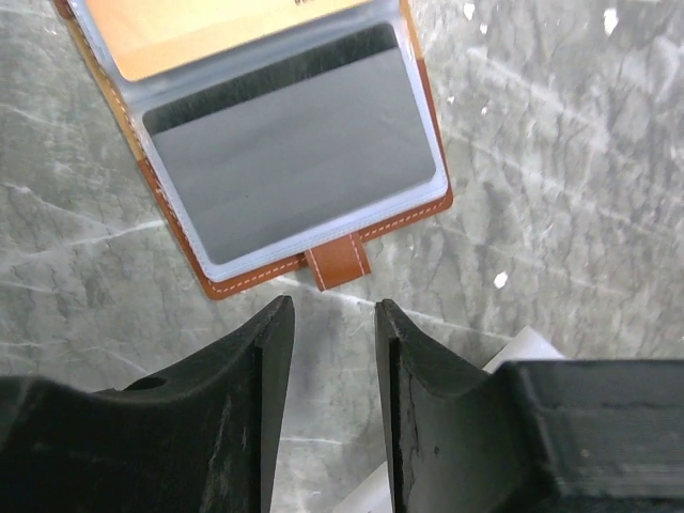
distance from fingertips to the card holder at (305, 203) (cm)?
Approx. 3.7 cm.
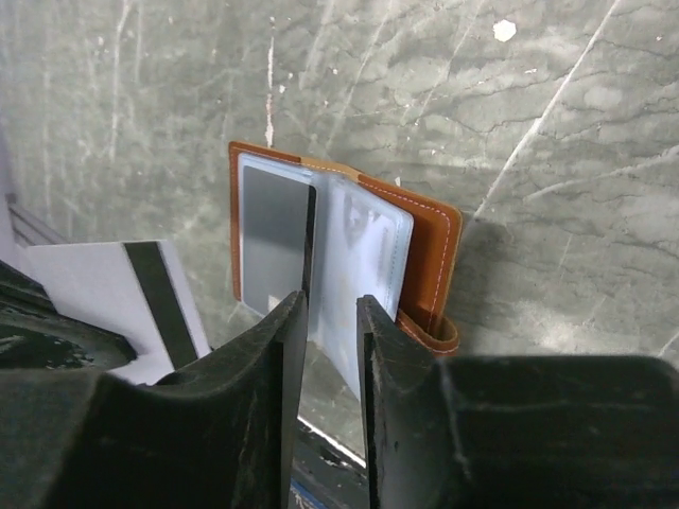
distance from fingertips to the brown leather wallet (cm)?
Approx. 4.4 cm.
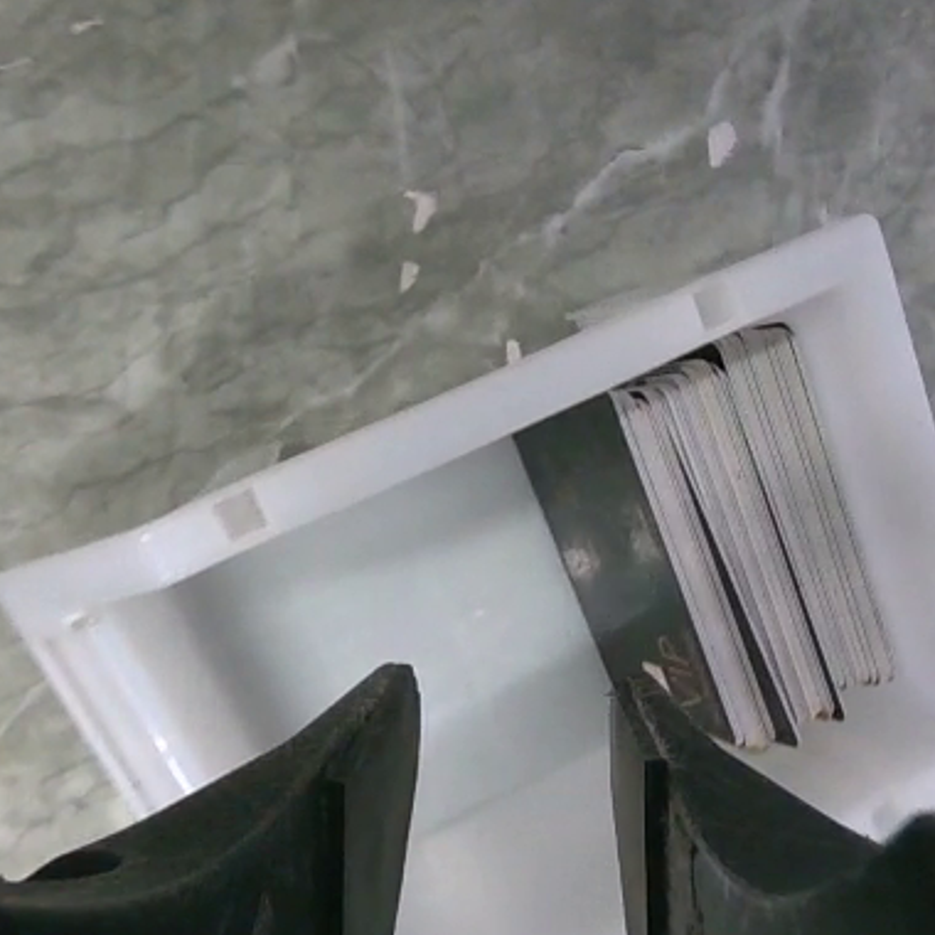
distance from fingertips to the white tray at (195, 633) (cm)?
Approx. 12.0 cm.
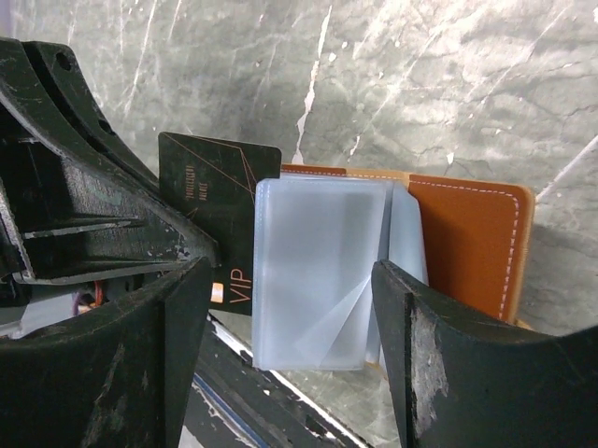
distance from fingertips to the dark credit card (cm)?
Approx. 5.2 cm.
